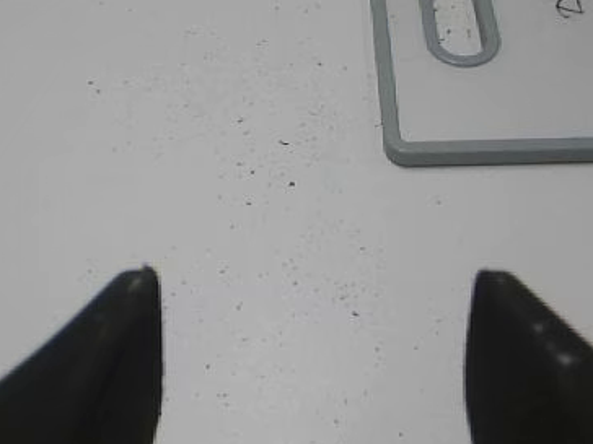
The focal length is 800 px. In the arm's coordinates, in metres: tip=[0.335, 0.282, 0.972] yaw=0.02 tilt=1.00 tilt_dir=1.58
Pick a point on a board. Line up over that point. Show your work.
Board: pixel (540, 101)
Spot straight below the gripper: below the image
Error right in the image ≈ 0.123 m
Error up in the image ≈ 0.213 m
Image right, in the arm's axes = (cos(yaw), sin(yaw)) = (cos(0.02), sin(0.02)) = (1.000, 0.020)
Image up, in the arm's axes = (-sin(yaw), cos(yaw)) = (-0.020, 1.000)
Move = error right · image right + error up · image up = 0.123 · (1.000, 0.020) + 0.213 · (-0.020, 1.000) = (0.119, 0.215) m
New position = tip + move = (0.335, 0.282) + (0.119, 0.215) = (0.454, 0.497) m
Length of the move = √(0.119² + 0.215²) = 0.246 m
Lined up already (within 0.02 m)? 0.246 ≥ 0.02, so no
